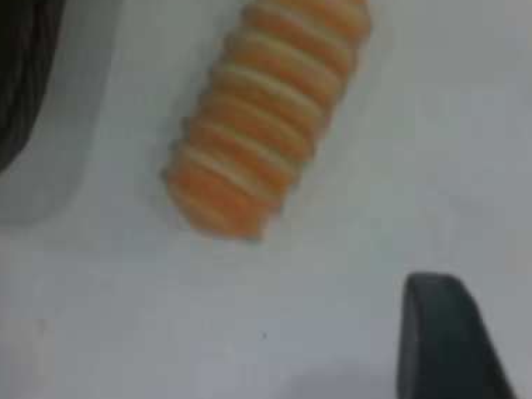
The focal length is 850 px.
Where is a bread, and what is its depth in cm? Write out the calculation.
Pixel: (280, 77)
Opposite edges: (212, 70), (327, 125)
Size in pixels = √((327 − 212)² + (125 − 70)²) = 127 px
Real size ≈ 6.1 cm
Depth = focal length × real size / size in pixels = 850 × 6.1 / 127 = 40.8 cm
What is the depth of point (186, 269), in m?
0.416
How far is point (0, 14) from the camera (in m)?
0.448
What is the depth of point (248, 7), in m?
0.418
